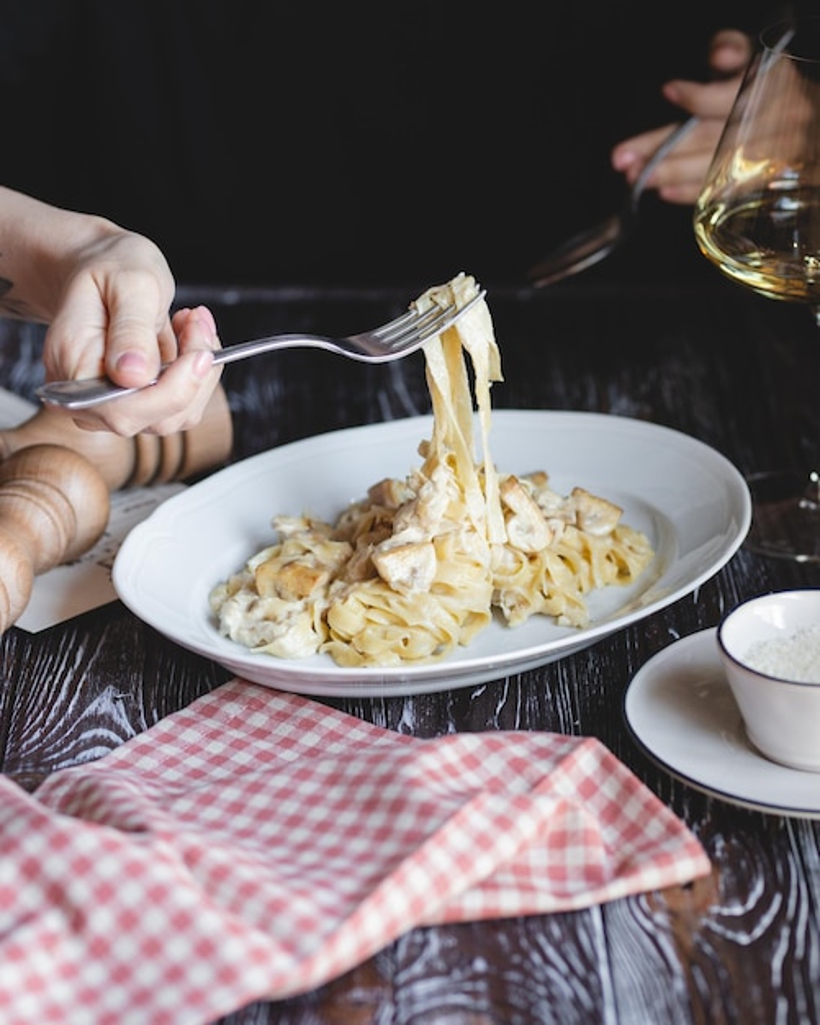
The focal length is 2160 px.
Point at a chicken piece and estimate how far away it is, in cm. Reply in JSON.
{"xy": [524, 518], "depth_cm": 96.9}
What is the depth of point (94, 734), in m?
0.928
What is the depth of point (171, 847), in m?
0.791
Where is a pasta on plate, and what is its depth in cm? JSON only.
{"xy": [432, 539], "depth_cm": 94.8}
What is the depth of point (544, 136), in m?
1.417
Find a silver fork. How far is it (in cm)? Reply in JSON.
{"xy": [351, 347], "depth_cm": 94.4}
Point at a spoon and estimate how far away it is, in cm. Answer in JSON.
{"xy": [604, 230], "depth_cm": 125.4}
